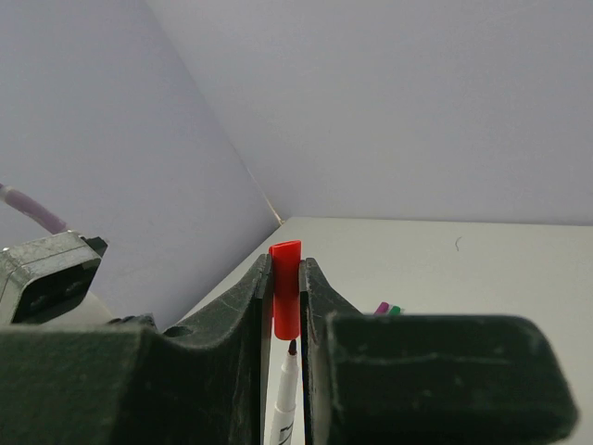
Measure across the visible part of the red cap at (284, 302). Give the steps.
Physical span ~ 4.1 cm
Edge pixels: (284, 243), (284, 339)
Span in the image = 339 - 243 = 96 px
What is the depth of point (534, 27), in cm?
39.9
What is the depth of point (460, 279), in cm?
51.5
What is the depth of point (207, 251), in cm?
88.0
